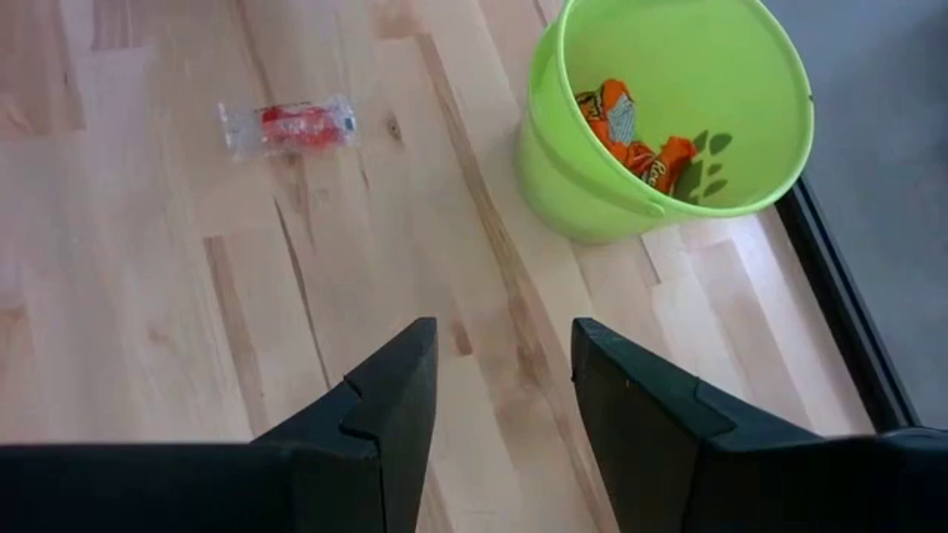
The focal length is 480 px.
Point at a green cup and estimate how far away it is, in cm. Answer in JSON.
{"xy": [702, 58], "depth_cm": 29.4}
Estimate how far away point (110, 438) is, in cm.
24.2
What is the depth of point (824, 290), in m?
0.365
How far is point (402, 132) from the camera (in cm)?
31.9
